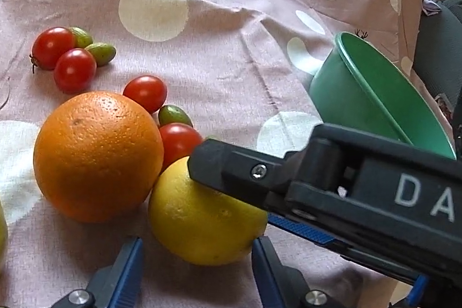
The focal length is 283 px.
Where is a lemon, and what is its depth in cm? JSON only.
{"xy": [202, 226], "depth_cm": 11.1}
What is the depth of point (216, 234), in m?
0.111
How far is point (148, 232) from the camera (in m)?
0.143
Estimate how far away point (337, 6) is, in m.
0.498
